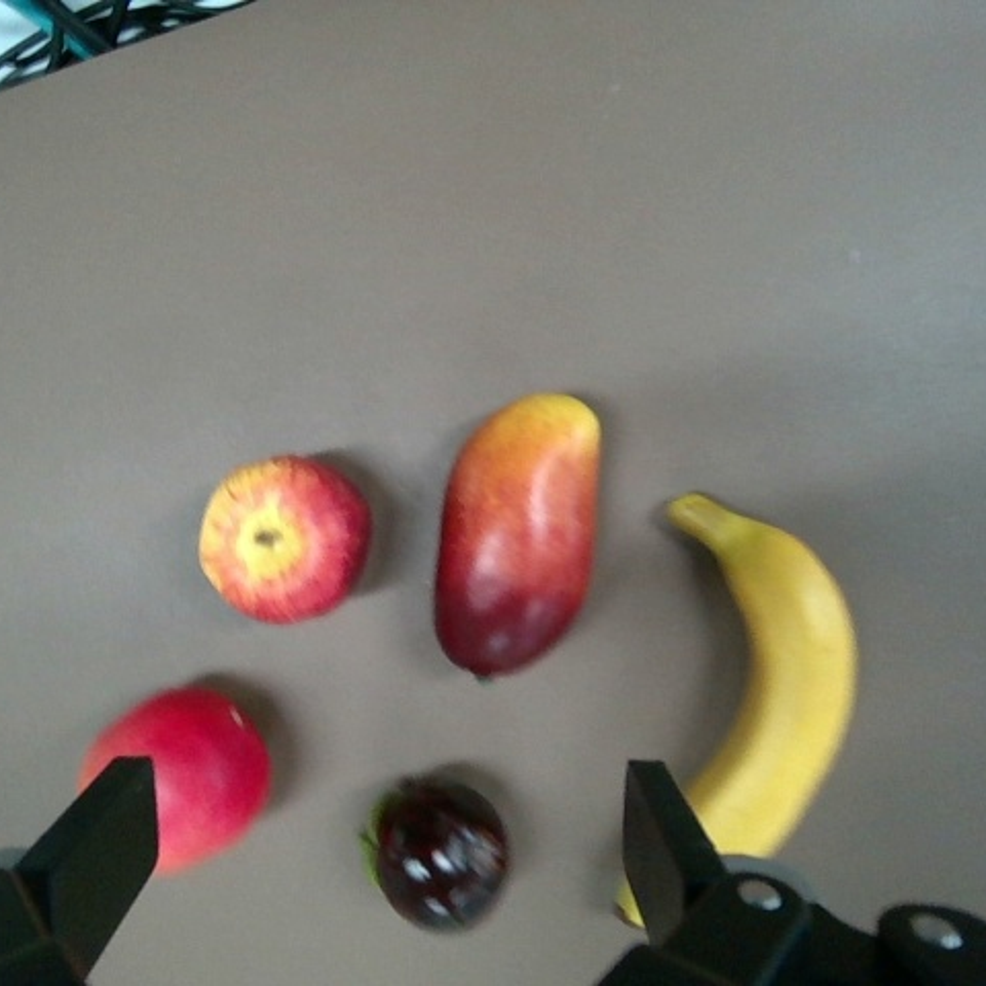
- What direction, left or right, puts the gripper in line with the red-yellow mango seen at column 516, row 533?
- Right
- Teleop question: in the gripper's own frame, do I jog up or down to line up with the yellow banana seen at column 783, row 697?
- Down
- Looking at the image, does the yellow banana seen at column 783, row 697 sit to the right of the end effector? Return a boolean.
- True
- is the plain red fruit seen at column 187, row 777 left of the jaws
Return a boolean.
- True
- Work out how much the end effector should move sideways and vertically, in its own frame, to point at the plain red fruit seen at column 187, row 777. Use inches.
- Left 3.7 inches; down 2.6 inches
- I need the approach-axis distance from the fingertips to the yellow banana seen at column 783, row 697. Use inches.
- ~6.3 inches
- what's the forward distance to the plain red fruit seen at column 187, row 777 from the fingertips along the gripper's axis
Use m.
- ~0.157 metres
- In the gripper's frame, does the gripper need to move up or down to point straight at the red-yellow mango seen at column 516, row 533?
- Up
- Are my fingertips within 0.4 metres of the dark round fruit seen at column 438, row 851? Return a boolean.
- True
